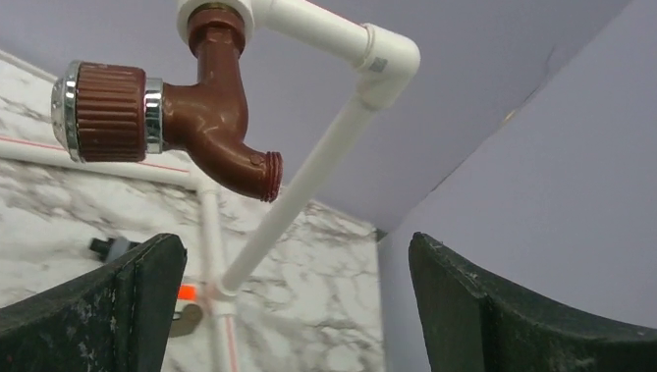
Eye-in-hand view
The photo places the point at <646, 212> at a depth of 431 mm.
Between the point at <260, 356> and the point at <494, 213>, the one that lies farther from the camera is the point at <494, 213>.
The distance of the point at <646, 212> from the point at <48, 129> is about 714 mm.
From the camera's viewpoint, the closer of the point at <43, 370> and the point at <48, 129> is the point at <43, 370>.
